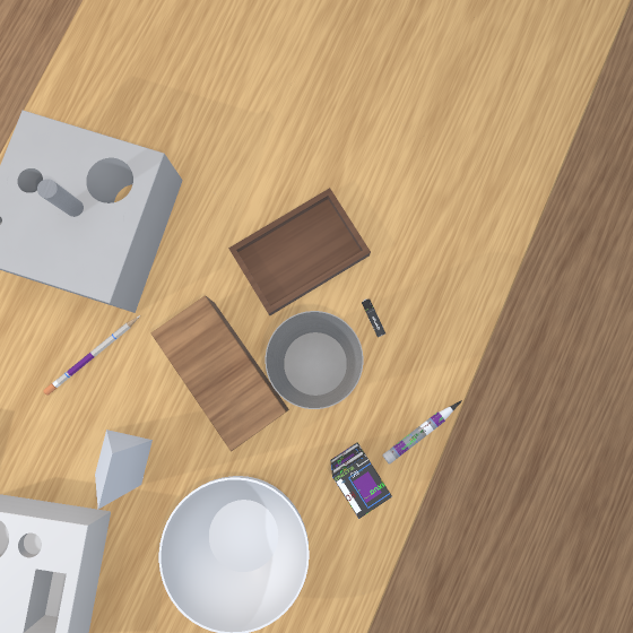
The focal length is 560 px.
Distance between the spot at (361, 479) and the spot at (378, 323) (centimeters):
18.8
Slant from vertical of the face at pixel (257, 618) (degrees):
9
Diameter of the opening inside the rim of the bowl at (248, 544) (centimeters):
14.1
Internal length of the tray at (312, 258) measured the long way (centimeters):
12.1
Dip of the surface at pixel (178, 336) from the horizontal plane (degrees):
0
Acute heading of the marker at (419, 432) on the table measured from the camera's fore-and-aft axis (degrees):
57
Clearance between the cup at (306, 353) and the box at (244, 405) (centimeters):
1.3
